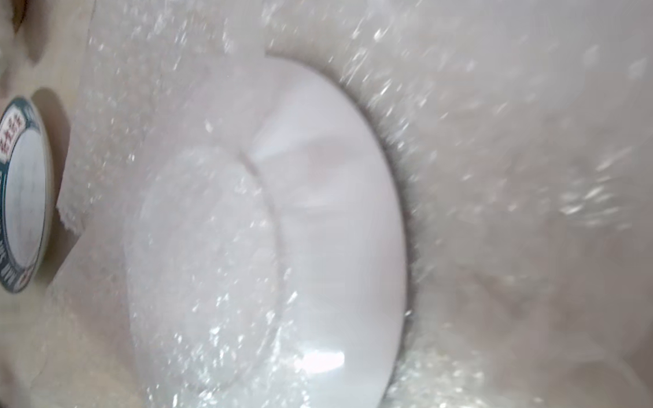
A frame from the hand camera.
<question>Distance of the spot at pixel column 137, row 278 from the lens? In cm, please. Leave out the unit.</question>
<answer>25.1</answer>
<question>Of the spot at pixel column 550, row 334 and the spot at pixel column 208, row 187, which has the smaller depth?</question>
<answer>spot at pixel column 550, row 334</answer>
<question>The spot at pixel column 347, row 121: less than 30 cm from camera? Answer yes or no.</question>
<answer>yes</answer>
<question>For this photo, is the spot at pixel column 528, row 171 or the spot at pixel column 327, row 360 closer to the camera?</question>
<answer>spot at pixel column 528, row 171</answer>
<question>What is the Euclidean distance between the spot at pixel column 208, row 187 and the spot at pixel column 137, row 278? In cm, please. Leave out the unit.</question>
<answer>8.8</answer>
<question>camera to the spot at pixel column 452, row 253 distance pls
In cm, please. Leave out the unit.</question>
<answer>13.8</answer>
